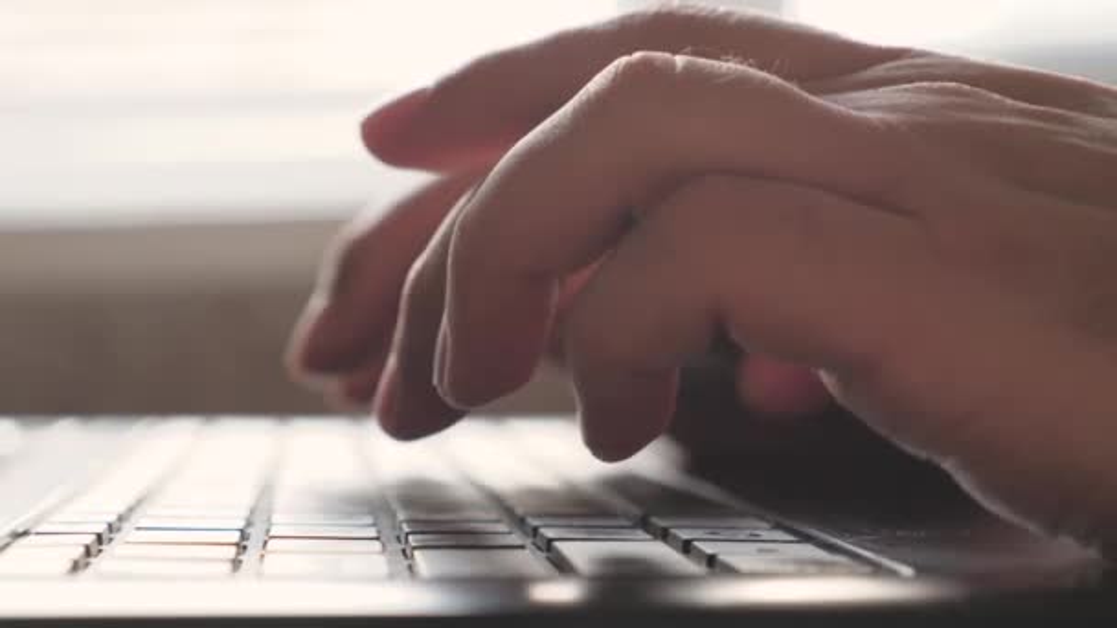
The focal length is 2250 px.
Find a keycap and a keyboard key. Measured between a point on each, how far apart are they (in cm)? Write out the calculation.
Keycap: pixel (787, 566), depth ≈ 23.7 cm
Keyboard key: pixel (761, 551), depth ≈ 24.7 cm
Offset in the image plane ≈ 0.2 cm
Depth offset = 24.7 - 23.7 = 1.0 cm
Distance = √(offset in the image plane² + depth offset²) = √(0.2² + 1.0²) = 1.0 cm
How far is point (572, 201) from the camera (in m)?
0.271
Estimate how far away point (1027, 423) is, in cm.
26.0
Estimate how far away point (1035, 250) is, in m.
0.270
